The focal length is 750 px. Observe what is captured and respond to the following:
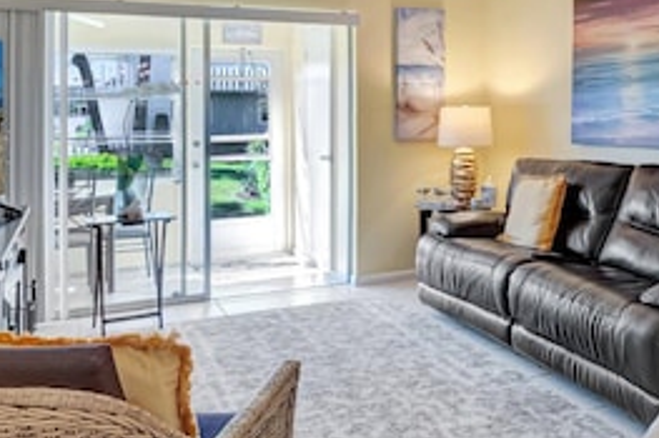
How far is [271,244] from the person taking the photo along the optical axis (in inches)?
271

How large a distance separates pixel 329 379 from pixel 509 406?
90 centimetres

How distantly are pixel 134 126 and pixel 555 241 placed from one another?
2.96 metres

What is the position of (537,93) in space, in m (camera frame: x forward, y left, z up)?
(5.22, -1.51, 0.90)

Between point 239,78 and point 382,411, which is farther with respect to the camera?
point 239,78

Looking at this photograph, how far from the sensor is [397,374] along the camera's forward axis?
382 cm

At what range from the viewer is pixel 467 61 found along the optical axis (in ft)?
19.2

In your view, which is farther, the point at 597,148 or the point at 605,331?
the point at 597,148

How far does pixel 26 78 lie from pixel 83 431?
403 centimetres

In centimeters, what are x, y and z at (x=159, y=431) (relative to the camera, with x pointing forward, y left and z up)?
(141, 28, -35)

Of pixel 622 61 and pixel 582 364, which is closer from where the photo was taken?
pixel 582 364

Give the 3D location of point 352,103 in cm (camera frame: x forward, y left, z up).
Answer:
(564, -18, 88)

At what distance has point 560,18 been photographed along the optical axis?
4.89 metres

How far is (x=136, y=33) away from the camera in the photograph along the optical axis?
206 inches

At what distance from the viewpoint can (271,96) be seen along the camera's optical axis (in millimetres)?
6346

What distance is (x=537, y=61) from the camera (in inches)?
205

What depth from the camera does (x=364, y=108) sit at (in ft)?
18.6

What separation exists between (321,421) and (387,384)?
1.58ft

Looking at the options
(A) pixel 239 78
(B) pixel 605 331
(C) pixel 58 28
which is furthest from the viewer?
(A) pixel 239 78

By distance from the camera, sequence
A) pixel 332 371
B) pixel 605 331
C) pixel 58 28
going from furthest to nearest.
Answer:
pixel 58 28, pixel 332 371, pixel 605 331

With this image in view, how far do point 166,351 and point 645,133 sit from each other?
335 centimetres

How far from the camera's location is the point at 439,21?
5.72 metres

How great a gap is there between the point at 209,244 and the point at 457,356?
2.20 meters
